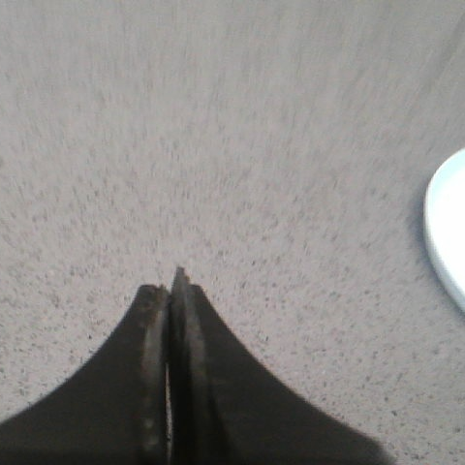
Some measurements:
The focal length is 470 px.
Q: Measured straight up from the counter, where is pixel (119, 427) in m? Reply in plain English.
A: Its height is 0.18 metres.
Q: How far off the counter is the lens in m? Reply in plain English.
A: It's 0.25 metres up.
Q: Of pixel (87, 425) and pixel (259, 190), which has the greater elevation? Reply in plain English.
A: Pixel (87, 425) is higher.
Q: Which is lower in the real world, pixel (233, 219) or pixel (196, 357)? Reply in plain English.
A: It's pixel (233, 219).
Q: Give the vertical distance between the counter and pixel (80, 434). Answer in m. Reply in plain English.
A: Its height is 0.18 metres.
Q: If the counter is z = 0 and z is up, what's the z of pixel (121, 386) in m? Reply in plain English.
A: Its height is 0.17 metres.
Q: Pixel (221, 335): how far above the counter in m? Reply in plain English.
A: Its height is 0.16 metres.
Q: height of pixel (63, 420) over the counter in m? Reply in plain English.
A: Its height is 0.18 metres.
